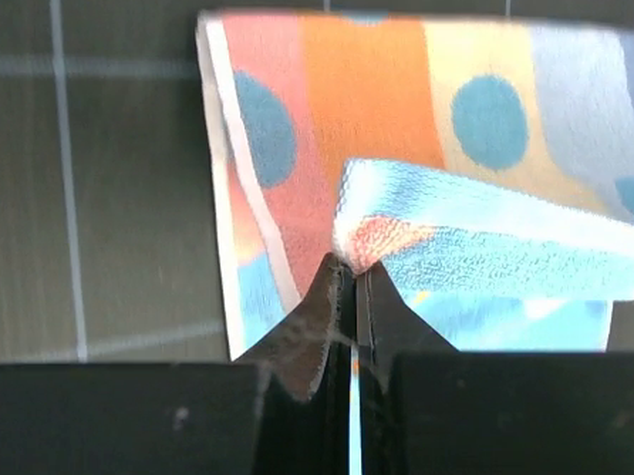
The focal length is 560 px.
depth reading for the spot at (246, 175) - 23.1cm.
nearer item, the spot at (61, 121) vs the spot at (515, 324) - The spot at (61, 121).
the spot at (378, 145) z-depth - 25.0cm.
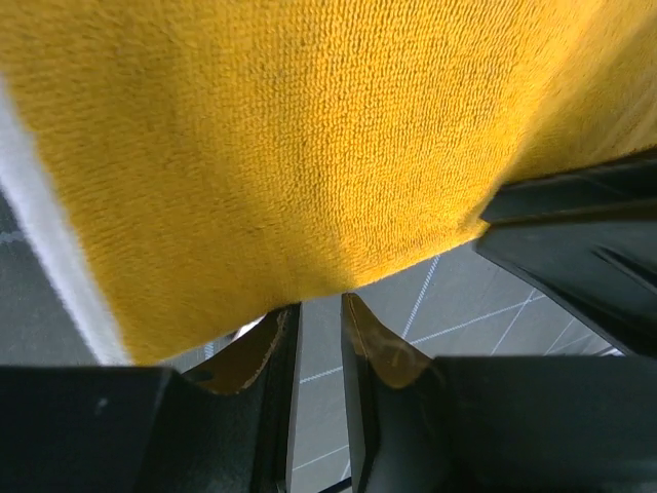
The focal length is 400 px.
depth reading for the spot at (248, 49) - 8.1cm.
nearer item, the spot at (282, 290) vs the spot at (81, 86) - The spot at (81, 86).
the spot at (387, 347) z-depth - 8.9cm.
